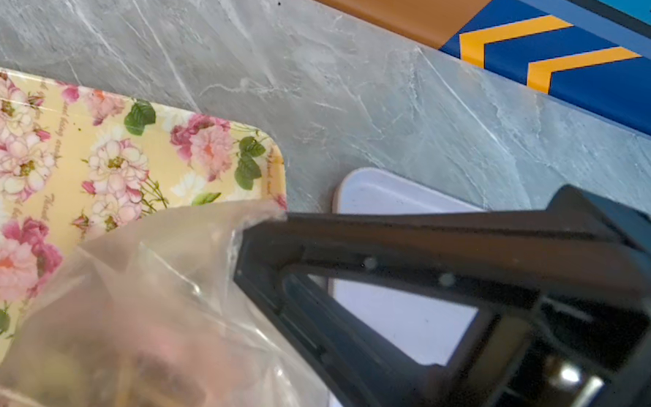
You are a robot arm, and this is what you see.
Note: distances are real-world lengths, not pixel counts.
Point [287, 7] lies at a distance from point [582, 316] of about 0.357 m.
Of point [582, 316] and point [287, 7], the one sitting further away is point [287, 7].
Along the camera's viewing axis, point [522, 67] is 0.553 m out.
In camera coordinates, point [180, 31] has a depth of 0.339 m.
